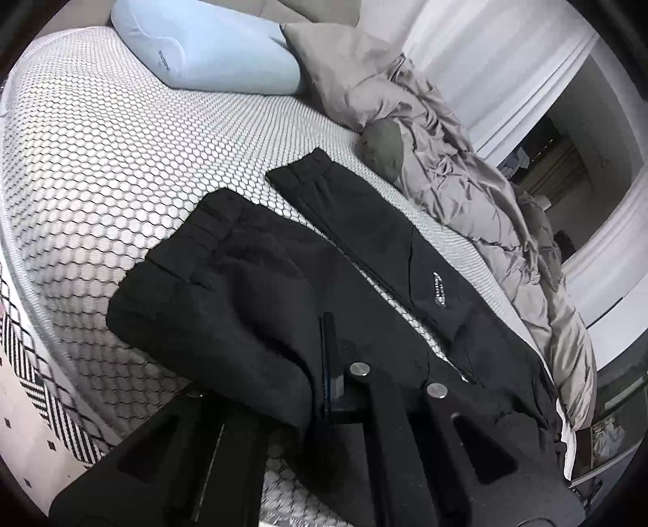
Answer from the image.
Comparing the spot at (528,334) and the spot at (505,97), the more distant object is the spot at (505,97).
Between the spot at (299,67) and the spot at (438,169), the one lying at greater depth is the spot at (438,169).
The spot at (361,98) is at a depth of 61 centimetres.
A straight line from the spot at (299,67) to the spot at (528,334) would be 100 centimetres long.
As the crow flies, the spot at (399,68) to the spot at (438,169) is 42 centimetres.
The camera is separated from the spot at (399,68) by 67 centimetres.
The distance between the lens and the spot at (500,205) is 71 centimetres.
